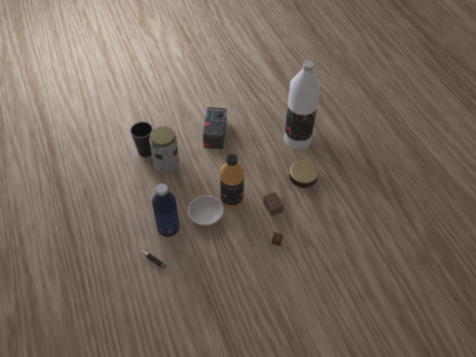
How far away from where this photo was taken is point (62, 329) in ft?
4.31

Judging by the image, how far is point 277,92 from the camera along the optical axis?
1.85 m

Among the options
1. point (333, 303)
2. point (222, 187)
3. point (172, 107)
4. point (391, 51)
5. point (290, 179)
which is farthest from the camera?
point (391, 51)

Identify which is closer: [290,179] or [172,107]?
[290,179]

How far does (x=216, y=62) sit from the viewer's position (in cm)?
194.6

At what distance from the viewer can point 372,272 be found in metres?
1.42

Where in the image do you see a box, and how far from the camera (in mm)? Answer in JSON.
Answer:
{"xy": [215, 128], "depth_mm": 1650}

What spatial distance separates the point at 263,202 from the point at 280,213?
0.06 m

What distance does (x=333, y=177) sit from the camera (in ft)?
5.31

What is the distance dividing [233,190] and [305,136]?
1.055 feet

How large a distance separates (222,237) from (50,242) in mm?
475

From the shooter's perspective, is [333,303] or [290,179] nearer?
[333,303]

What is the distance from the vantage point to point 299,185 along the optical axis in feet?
5.19

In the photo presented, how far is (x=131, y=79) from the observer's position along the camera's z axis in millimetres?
1882

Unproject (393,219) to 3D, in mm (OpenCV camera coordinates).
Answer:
(449, 119, 1525)

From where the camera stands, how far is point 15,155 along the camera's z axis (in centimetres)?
166.0

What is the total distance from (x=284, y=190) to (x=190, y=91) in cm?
52.7

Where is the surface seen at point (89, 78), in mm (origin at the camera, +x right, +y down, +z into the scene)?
(-529, -357, 1885)
